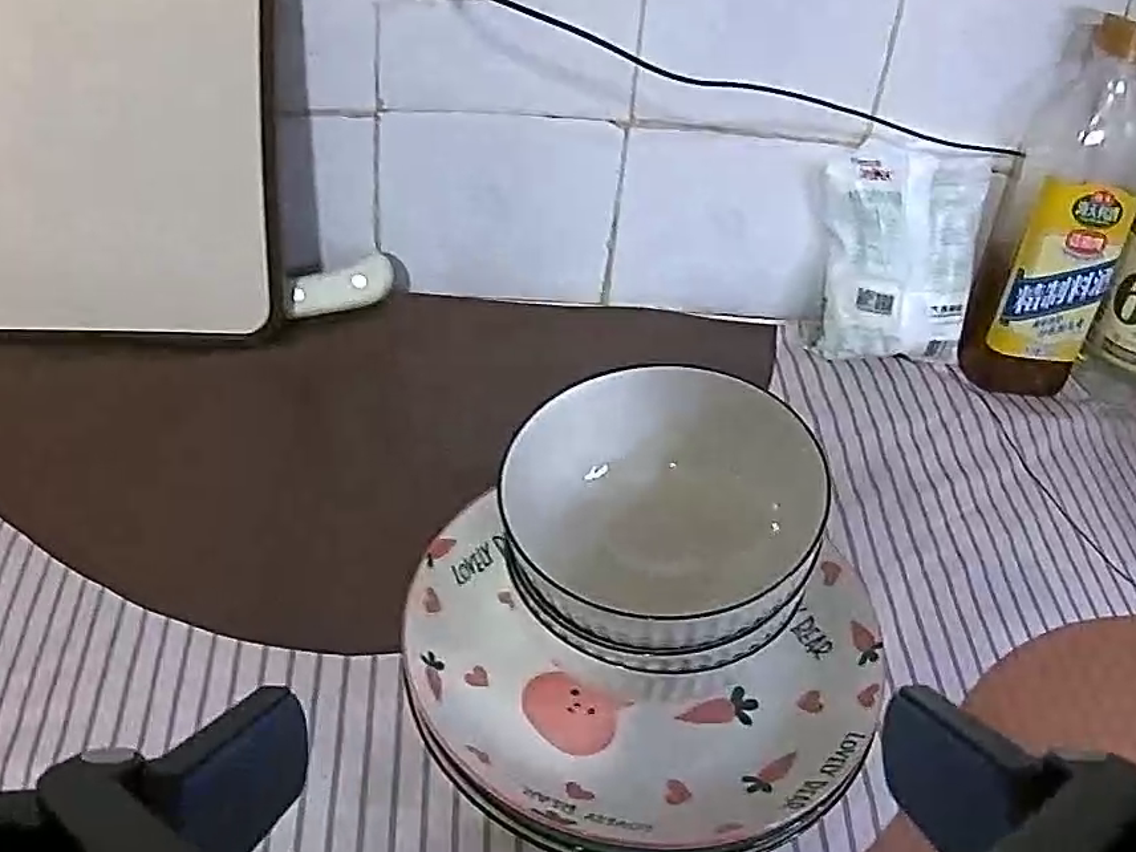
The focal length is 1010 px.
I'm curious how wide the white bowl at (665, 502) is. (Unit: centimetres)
Around 11.4 cm.
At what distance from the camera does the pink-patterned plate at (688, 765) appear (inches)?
Around 15.0 in.
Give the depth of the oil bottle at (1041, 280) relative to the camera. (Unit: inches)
Around 22.0 in.
